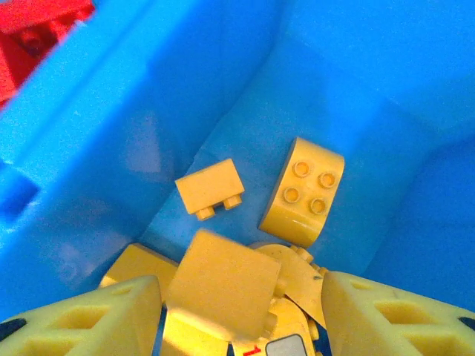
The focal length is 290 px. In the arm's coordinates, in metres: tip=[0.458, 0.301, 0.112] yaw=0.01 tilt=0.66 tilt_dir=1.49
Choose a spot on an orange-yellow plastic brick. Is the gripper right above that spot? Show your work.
Orange-yellow plastic brick: pixel (304, 193)
Where the gripper would land: (239, 282)
Offset right in the image ≈ 0.041 m
Offset up in the image ≈ 0.041 m
Image right, in the arm's axes = (cos(yaw), sin(yaw)) = (cos(0.01), sin(0.01)) = (1.000, 0.010)
Image up, in the arm's axes = (-sin(yaw), cos(yaw)) = (-0.010, 1.000)
Move = offset right × image right + offset up × image up = 0.041 × (1.000, 0.010) + 0.041 × (-0.010, 1.000) = (0.041, 0.041) m
Target = tip + move = (0.458, 0.301) + (0.041, 0.041) = (0.499, 0.342) m
Length of the move = √(0.041² + 0.041²) = 0.058 m
Lined up (within 0.02 m)? 0.058 ≥ 0.02, so no
